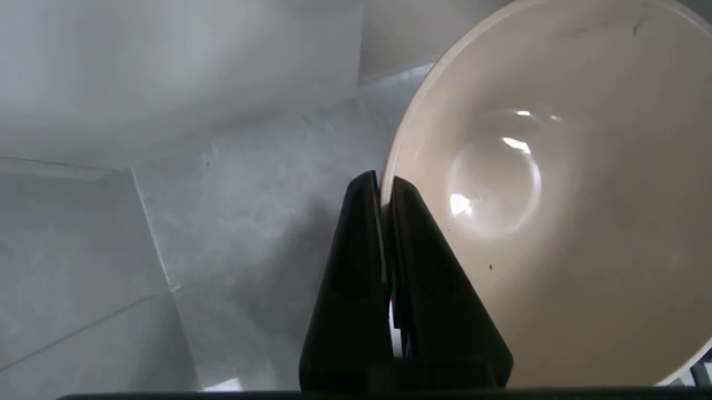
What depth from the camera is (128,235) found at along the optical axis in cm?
61.1

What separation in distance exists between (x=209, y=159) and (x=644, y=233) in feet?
2.21

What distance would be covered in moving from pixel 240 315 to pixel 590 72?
27.28 inches

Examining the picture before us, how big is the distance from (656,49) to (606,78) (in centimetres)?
1.8

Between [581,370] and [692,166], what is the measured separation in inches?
3.77

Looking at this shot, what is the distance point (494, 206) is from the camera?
0.580 feet

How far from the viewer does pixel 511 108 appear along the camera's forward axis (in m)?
0.16

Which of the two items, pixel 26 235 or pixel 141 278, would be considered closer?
pixel 26 235

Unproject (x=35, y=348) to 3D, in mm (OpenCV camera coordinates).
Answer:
(-351, 157, 394)

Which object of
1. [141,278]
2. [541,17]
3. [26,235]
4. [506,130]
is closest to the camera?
[541,17]

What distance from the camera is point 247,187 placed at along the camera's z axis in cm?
69.7

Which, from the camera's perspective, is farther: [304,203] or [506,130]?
[304,203]

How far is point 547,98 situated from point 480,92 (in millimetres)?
34

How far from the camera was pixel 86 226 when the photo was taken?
0.52 metres

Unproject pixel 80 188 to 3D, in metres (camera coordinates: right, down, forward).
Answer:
(-0.406, -0.024, 0.532)

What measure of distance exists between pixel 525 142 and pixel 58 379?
53.6 cm

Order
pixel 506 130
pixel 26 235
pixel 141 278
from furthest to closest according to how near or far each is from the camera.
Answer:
pixel 141 278 → pixel 26 235 → pixel 506 130

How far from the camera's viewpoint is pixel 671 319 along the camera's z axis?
14.2 centimetres

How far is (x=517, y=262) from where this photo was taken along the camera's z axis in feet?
0.58

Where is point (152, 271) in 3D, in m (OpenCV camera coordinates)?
(-0.366, 0.121, 0.653)

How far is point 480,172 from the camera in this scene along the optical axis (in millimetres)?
173

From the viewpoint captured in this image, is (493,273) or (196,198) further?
(196,198)

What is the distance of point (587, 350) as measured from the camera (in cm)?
15.1
